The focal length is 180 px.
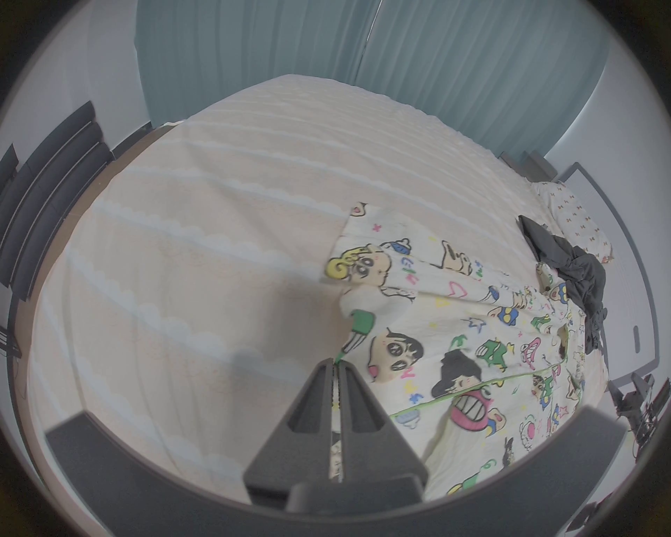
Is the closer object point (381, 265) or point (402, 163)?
point (381, 265)

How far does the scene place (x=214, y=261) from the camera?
0.132m

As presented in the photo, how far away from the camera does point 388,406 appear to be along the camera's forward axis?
4.17 inches

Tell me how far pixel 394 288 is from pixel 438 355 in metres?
0.065

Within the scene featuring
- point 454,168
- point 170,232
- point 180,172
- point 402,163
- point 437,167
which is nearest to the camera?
point 170,232

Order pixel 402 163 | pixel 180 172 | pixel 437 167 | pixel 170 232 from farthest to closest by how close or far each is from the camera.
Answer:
1. pixel 437 167
2. pixel 402 163
3. pixel 180 172
4. pixel 170 232

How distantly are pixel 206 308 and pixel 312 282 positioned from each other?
3.27 inches

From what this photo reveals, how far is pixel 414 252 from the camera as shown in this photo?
14.8cm

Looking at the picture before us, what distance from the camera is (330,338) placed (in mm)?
125

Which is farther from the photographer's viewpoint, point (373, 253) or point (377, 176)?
point (377, 176)

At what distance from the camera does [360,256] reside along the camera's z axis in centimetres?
13.4

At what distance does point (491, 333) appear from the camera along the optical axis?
0.436ft

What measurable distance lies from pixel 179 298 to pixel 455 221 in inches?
13.20

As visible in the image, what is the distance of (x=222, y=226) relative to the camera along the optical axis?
0.149 metres

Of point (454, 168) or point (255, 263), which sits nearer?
point (255, 263)

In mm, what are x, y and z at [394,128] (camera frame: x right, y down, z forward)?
(156, -364, 385)

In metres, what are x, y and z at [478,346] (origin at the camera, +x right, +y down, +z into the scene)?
(0.126, 0.069, 0.125)

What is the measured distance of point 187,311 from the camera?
109 millimetres

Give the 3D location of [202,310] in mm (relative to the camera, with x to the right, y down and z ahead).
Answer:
(-96, 31, 112)

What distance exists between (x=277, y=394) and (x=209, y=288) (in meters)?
0.091

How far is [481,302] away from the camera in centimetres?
14.0

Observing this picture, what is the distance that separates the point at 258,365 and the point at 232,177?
0.647 ft

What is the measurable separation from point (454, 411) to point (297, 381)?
4.82 inches
